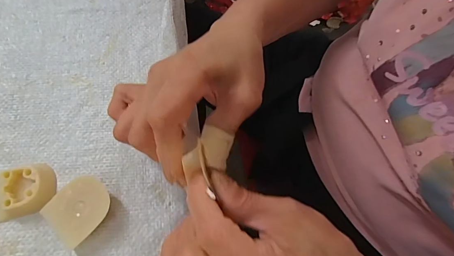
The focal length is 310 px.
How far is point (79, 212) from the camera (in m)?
0.228
